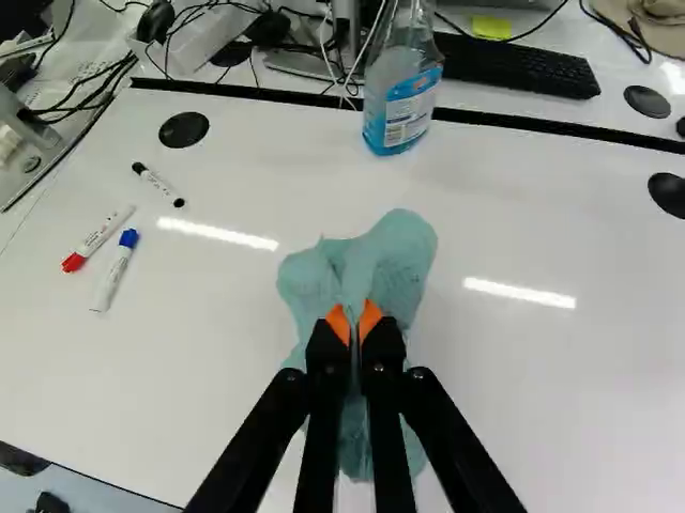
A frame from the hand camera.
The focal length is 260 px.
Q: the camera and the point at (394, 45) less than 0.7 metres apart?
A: Yep
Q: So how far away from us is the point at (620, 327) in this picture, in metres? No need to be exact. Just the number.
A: 0.30
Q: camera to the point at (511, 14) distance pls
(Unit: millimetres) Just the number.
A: 554
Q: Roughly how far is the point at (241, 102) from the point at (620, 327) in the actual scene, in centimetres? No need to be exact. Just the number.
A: 67
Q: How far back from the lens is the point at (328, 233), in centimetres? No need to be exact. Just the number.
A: 36
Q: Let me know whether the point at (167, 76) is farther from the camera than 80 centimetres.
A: Nope
